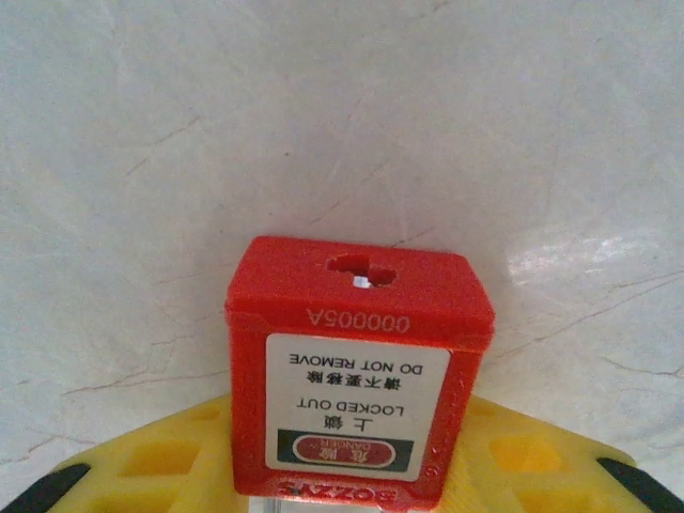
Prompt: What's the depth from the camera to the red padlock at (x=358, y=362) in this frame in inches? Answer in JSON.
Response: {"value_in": 2.4}

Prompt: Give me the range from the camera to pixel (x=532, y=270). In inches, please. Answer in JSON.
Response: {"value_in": 3.0}

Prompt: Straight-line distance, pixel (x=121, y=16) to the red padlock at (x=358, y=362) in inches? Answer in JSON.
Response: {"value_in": 2.4}

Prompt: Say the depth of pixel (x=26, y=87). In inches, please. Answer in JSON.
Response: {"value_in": 2.6}

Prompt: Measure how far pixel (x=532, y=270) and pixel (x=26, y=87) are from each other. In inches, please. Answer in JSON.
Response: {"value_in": 3.6}

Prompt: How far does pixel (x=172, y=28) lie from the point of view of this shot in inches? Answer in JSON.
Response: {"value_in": 2.4}

